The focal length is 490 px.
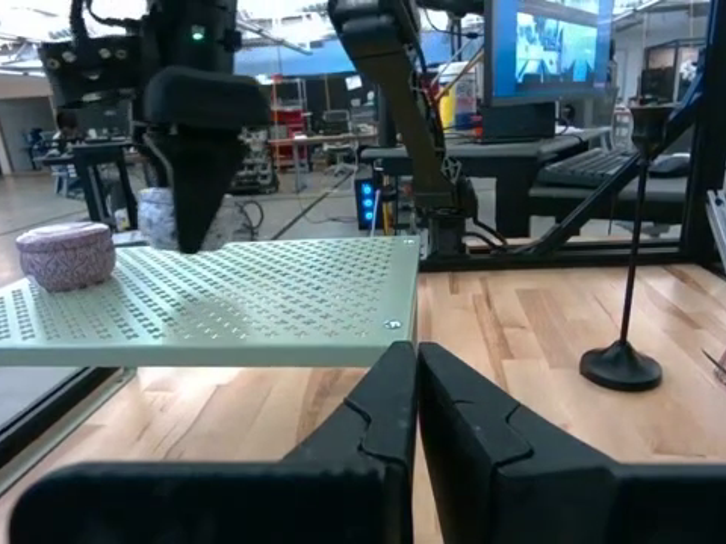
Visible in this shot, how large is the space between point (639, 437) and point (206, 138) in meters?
0.40

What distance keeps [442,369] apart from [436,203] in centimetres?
65.8

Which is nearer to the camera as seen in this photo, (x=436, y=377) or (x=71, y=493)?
(x=71, y=493)

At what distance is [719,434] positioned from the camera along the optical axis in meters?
0.39

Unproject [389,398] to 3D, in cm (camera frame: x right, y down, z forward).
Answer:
(0.4, 2.0, 7.6)

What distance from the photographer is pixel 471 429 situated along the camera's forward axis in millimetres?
68

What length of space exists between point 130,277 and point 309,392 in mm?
193

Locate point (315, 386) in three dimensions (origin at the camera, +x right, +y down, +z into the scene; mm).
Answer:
(-47, 113, 484)

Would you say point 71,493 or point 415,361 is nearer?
point 71,493

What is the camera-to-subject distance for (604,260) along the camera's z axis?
74.7 cm

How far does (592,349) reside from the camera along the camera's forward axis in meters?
0.52

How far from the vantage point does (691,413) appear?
41.2cm

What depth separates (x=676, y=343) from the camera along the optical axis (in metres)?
0.52

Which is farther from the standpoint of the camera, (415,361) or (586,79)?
(586,79)

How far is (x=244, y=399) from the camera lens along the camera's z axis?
18.75 inches

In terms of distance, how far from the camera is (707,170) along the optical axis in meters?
0.69

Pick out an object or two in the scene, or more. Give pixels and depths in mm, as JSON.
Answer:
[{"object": "lilac holder", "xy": [67, 256], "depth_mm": 381}]

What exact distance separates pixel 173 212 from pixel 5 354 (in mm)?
135
